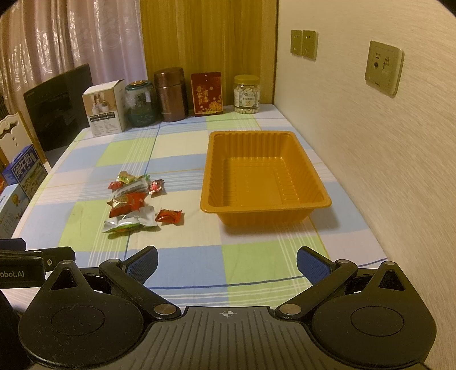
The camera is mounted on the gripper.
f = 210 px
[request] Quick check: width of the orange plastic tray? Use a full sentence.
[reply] The estimated width of the orange plastic tray is 0.212 m.
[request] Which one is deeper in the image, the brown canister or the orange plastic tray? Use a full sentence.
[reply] Between the orange plastic tray and the brown canister, the one lying at greater depth is the brown canister.
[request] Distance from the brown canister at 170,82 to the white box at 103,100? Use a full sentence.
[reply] The distance of the white box at 103,100 from the brown canister at 170,82 is about 0.243 m.
